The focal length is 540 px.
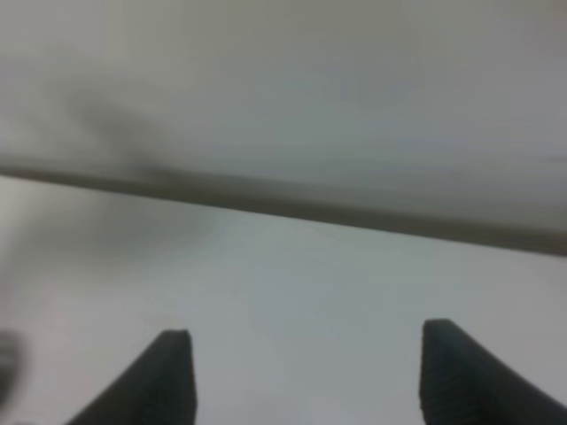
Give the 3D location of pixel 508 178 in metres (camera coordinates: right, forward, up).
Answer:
(0.143, 0.349, 0.023)

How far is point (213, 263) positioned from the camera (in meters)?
0.421

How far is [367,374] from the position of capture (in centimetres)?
31.9

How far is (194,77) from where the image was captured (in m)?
0.350

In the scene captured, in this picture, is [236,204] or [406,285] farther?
[236,204]

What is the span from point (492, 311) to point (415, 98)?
12.7 centimetres

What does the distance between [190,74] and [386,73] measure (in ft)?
0.431

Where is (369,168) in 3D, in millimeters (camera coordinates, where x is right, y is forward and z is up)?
(61, 393, 33)

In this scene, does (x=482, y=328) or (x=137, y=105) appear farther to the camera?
(x=137, y=105)

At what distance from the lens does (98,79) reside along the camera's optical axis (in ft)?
1.289

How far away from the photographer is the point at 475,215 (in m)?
0.410

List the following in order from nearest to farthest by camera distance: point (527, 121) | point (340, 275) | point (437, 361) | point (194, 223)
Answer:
point (437, 361), point (527, 121), point (340, 275), point (194, 223)

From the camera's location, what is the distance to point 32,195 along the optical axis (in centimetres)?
58.9

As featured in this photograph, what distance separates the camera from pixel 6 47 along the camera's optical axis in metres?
0.390

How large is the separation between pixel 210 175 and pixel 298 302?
186 millimetres

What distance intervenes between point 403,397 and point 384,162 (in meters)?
0.158

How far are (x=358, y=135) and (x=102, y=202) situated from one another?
285 millimetres

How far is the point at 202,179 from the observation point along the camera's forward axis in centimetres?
51.9

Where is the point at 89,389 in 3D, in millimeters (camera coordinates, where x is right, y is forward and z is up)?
(-149, 414, -133)

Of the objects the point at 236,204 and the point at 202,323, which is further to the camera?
the point at 236,204

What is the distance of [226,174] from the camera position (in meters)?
0.491

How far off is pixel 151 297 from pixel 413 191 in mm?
221

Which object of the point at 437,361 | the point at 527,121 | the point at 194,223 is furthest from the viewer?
the point at 194,223
